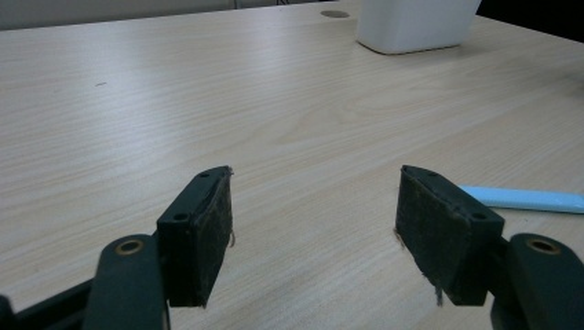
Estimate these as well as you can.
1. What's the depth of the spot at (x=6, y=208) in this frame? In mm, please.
151 mm or so.
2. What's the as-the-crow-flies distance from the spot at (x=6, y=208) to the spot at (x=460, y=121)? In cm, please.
About 30.5 cm.
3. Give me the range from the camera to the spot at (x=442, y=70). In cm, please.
It's 32.7 cm away.
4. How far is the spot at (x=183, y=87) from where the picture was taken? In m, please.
Estimated at 0.263 m.
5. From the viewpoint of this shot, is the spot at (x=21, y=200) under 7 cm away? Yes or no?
No.
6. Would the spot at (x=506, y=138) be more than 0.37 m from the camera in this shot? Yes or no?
No.
